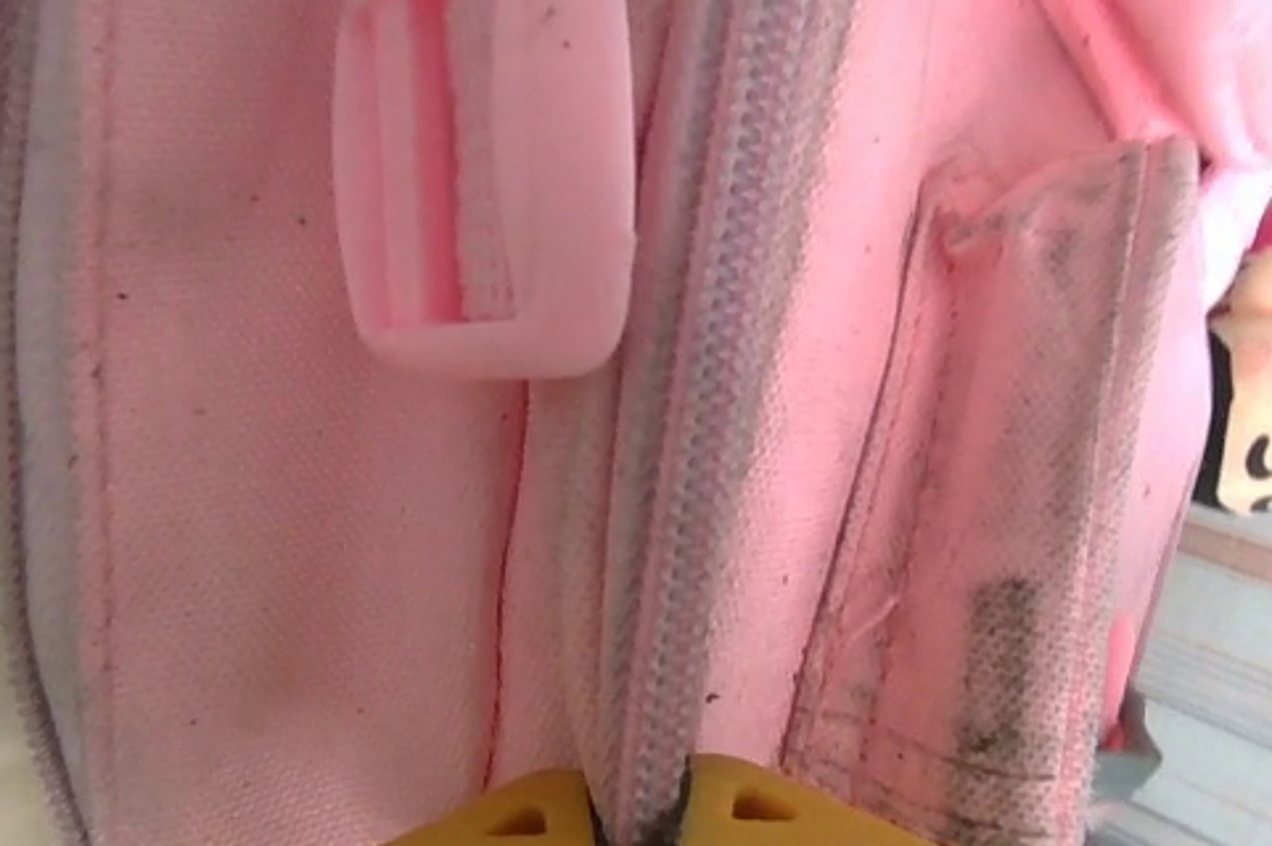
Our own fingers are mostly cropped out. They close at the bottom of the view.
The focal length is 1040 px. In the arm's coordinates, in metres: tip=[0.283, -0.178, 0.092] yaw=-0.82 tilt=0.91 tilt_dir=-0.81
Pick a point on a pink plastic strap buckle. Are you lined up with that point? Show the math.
Pink plastic strap buckle: at (487, 122)
Where the gripper would land if lowered straight down: (339, 633)
Offset right in the image ≈ 0.002 m
Offset up in the image ≈ 0.058 m
Image right, in the arm's axes = (cos(yaw), sin(yaw)) = (cos(-0.82), sin(-0.82)) = (0.682, -0.731)
Image up, in the arm's axes = (-sin(yaw), cos(yaw)) = (0.731, 0.682)
Move = offset right × image right + offset up × image up = 0.002 × (0.682, -0.731) + 0.058 × (0.731, 0.682) = (0.044, 0.038) m
Goal = tip + move = (0.283, -0.178) + (0.044, 0.038) = (0.327, -0.140) m
Distance to move = √(0.044² + 0.038²) = 0.058 m
Lined up (within 0.02 m)? 0.058 ≥ 0.02, so no
